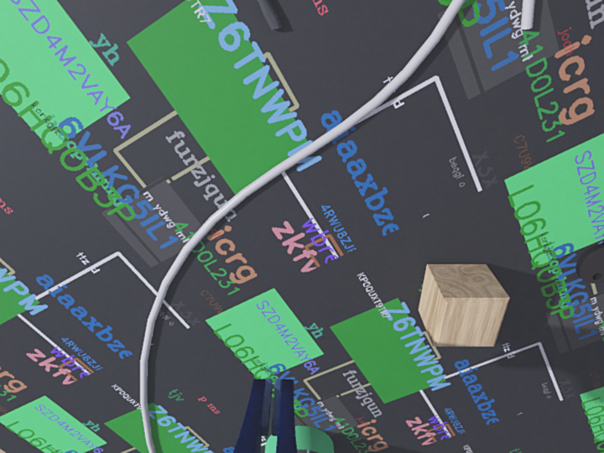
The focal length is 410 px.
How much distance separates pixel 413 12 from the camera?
0.14 meters

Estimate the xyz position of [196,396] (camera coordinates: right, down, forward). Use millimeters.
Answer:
(-61, 98, 234)

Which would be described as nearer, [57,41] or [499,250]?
[57,41]

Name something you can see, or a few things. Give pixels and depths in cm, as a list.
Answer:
- block [462, 305]: 16.8 cm

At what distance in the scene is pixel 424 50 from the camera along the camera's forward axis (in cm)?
14.2

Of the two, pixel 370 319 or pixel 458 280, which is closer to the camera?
pixel 458 280

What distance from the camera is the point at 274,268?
19.1 cm

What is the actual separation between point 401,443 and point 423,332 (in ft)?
0.31

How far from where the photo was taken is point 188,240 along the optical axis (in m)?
0.18

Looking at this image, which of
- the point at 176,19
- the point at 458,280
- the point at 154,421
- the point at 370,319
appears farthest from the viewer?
the point at 154,421

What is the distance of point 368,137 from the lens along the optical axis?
16.1 cm

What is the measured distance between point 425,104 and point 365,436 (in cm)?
20.3

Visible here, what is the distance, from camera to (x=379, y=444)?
0.26 m

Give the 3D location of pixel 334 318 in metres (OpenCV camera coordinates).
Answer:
(0.016, 0.047, 0.206)

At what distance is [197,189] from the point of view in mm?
171

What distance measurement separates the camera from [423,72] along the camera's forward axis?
149 millimetres

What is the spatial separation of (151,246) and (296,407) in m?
0.13

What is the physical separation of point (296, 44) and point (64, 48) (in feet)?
0.27
